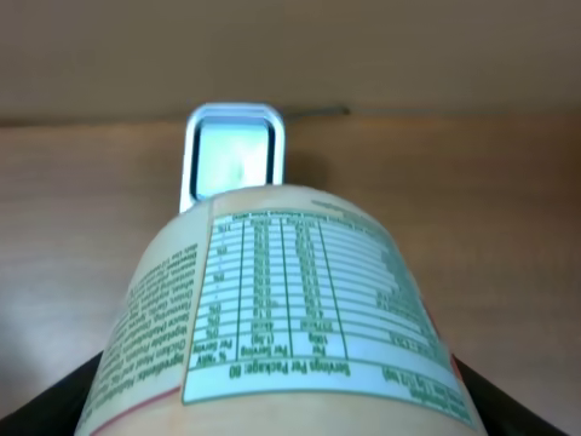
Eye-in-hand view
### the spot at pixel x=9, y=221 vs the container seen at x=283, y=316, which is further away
The spot at pixel x=9, y=221

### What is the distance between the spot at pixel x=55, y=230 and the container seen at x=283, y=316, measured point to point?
About 42.6 centimeters

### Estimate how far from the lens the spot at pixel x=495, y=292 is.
About 37.6 centimeters

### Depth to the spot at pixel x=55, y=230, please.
About 40.6 centimeters

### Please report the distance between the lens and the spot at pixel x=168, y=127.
About 46.1 centimeters

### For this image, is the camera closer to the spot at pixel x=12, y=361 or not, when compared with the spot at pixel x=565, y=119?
Yes

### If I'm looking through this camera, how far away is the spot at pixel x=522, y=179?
About 42.9 centimeters

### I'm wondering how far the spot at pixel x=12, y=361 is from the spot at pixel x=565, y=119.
About 63.6 centimeters

